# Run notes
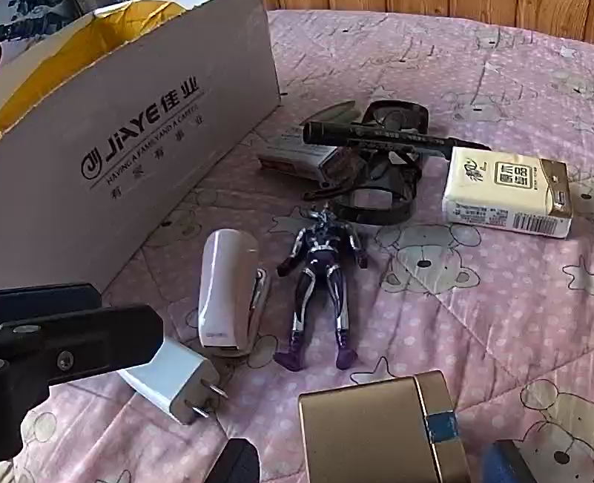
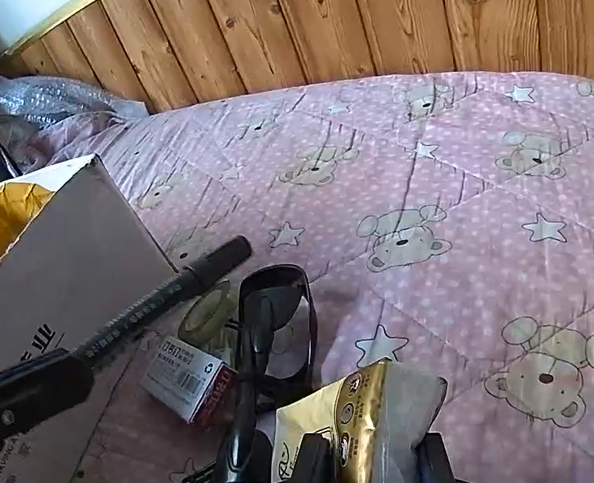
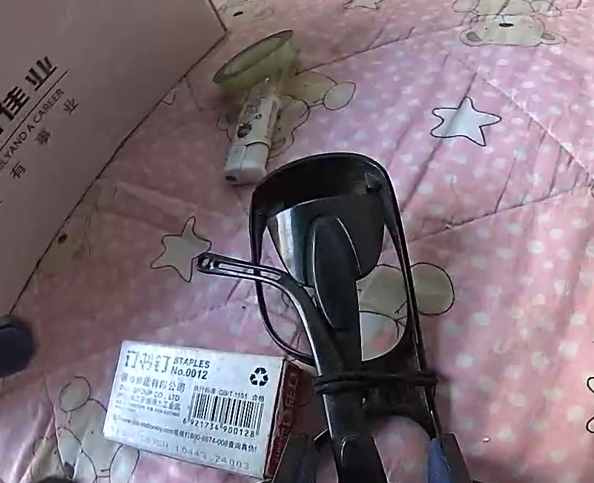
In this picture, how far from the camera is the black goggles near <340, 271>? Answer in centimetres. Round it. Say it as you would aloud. Thirteen centimetres
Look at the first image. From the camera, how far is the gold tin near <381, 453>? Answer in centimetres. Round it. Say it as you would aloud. Thirteen centimetres
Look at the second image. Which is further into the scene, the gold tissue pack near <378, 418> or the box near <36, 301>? The box
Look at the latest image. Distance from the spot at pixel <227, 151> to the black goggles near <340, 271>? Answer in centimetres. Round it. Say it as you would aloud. Eleven centimetres
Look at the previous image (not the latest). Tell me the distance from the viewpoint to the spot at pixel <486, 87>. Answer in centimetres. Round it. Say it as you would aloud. Forty centimetres
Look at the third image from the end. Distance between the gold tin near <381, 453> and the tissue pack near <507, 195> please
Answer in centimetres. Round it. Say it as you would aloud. Seventeen centimetres
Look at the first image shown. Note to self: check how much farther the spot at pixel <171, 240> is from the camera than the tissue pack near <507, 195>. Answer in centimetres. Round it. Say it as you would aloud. Six centimetres
